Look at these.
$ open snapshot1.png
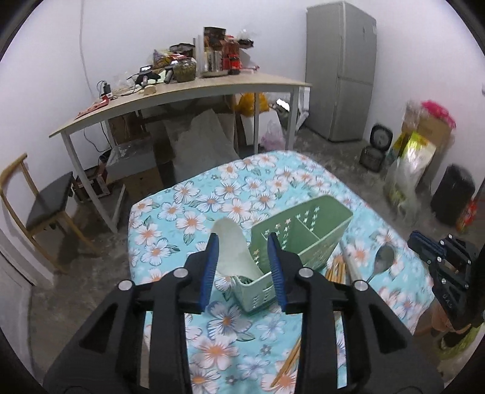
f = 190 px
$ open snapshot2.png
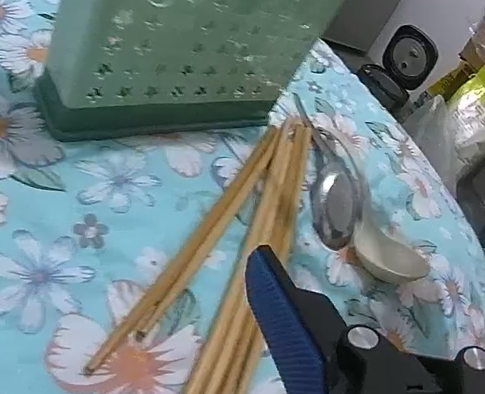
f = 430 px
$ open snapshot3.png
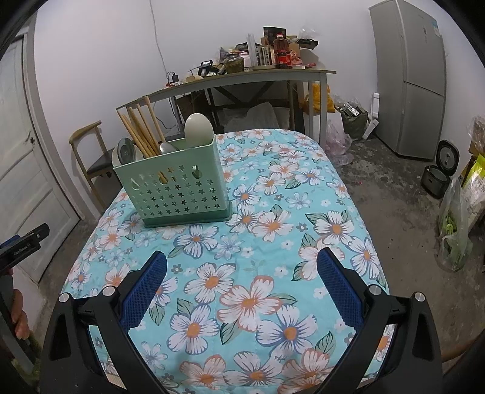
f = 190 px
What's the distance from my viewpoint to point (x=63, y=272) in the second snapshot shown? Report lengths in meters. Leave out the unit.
0.172
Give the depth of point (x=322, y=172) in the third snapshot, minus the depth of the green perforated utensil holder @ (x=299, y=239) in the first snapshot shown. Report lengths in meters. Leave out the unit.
0.121
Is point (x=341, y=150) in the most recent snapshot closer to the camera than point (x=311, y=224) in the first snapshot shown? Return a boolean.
false
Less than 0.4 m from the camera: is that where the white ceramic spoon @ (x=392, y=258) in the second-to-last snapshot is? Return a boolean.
true
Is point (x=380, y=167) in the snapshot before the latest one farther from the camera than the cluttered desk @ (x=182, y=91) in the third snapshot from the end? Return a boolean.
false
